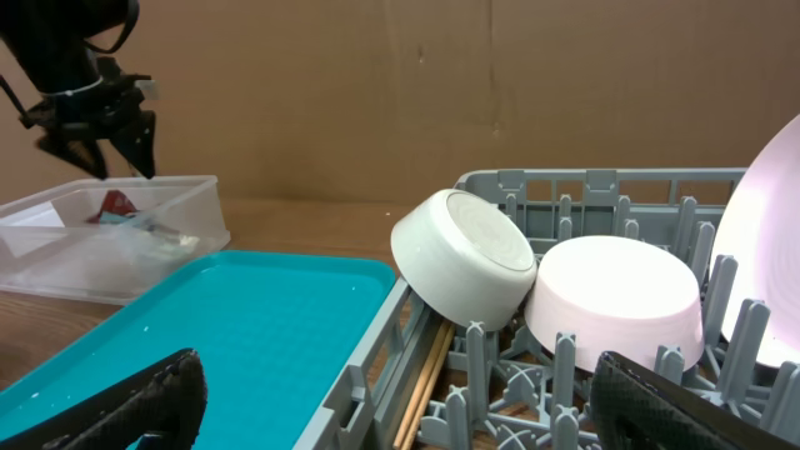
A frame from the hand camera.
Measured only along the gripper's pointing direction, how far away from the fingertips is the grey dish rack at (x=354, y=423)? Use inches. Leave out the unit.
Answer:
3.0
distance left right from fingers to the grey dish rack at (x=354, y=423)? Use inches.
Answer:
left by 0.9
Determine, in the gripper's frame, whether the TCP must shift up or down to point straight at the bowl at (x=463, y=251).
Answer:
down
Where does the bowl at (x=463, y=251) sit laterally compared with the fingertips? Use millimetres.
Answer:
right by 43
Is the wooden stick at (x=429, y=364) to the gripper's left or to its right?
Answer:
right
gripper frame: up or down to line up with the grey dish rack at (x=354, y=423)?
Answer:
down
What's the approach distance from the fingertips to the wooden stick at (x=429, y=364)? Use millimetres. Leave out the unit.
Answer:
160
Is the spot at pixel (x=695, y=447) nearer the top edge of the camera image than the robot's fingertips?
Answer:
no
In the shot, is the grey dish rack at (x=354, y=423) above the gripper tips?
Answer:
no
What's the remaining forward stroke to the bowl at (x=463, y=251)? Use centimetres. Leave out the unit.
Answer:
16.3
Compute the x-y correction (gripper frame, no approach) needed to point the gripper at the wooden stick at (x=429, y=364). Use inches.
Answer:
right by 0.9 / down by 5.9
